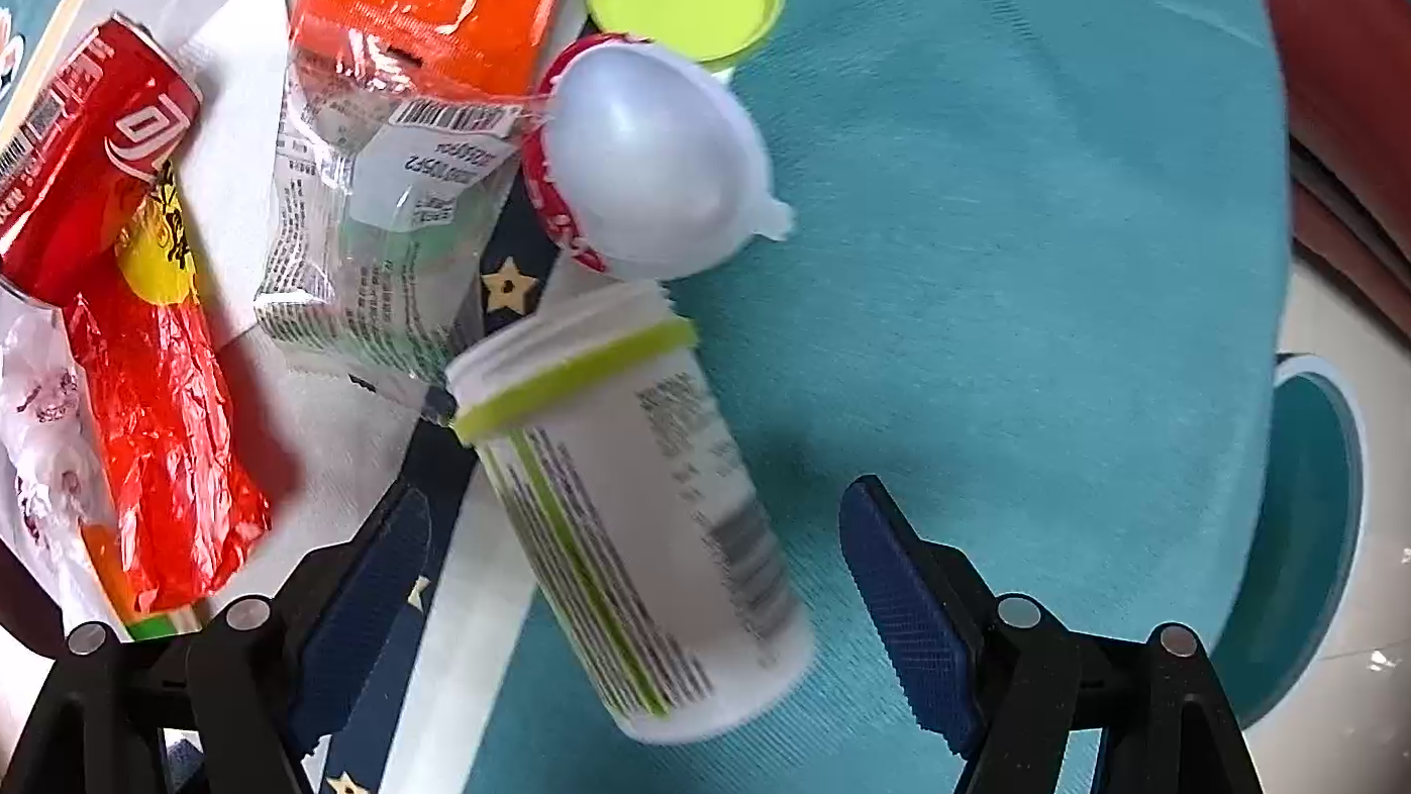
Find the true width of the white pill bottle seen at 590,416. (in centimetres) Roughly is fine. 5 cm
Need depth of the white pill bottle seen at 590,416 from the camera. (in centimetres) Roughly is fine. 11 cm
